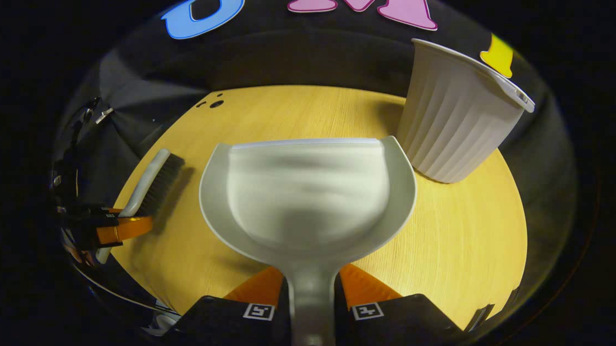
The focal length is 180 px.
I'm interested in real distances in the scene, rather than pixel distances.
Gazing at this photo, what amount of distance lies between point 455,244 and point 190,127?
2.159 feet

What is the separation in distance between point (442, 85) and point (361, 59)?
0.998 feet

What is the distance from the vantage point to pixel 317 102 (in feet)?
1.32

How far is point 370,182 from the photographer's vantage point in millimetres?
168

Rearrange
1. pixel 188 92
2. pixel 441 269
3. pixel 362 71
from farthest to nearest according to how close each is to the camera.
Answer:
pixel 188 92, pixel 362 71, pixel 441 269

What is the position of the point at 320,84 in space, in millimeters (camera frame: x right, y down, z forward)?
(37, -303, 466)

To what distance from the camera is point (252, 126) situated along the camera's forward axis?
36.1cm

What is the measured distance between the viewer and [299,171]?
0.18m

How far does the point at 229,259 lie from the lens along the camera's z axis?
18.9 cm

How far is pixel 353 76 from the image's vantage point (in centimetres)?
40.7

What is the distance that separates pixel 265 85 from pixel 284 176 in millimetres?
475

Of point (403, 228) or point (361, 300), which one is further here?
point (403, 228)

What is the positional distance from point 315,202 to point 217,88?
624 mm

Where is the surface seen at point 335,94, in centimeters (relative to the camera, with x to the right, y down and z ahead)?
(7.4, -24.5, 43.2)

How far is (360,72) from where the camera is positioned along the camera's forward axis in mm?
387

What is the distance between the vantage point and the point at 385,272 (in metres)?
0.16

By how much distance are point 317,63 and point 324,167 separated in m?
0.38

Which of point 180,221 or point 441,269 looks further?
point 180,221

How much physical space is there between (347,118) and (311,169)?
228 mm

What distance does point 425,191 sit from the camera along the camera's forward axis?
22.8 cm

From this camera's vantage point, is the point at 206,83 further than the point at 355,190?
Yes

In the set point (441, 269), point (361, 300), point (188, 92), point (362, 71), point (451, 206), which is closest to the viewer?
point (361, 300)

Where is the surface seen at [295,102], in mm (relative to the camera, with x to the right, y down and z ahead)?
(-32, -203, 412)
